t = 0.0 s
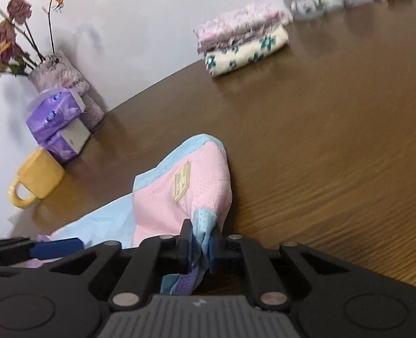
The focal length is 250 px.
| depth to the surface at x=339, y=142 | 20.3 centimeters |
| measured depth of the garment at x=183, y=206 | 16.9 centimeters |
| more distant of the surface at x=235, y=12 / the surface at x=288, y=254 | the surface at x=235, y=12 |
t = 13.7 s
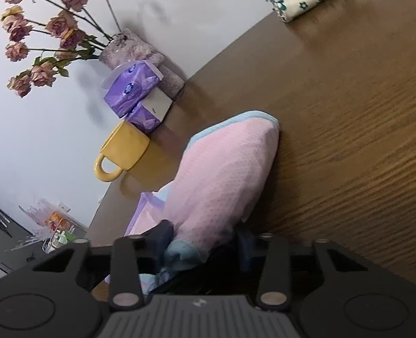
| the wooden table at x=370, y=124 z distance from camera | 14.0 centimeters |
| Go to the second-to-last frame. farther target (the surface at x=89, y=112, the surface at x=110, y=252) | the surface at x=89, y=112 |
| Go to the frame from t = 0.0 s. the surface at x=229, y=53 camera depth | 42.4 centimeters |
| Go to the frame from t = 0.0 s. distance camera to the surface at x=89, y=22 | 56.0 centimeters |
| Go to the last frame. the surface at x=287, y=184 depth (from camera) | 17.0 centimeters |
